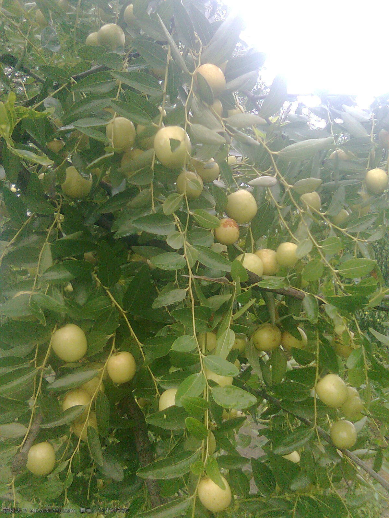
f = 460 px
Of the jujube fruit at [172, 147] and point [41, 412], the one nearer the lens is the jujube fruit at [172, 147].
The green leaf at [169, 467] has a depth from the camera of 34.2 cm.
For point [248, 345] versus point [153, 56], closer to the camera is point [153, 56].
The 3D distance between the green leaf at [169, 467] and the jujube fruit at [172, 147] comes to 23.8 cm.
The distance from point [157, 108] to point [153, 56] is 4.4 cm.
The camera sees point [157, 108] at a depth of 37.3 cm.
Between point [248, 345] and point [41, 412], the distance is 20.6 cm.
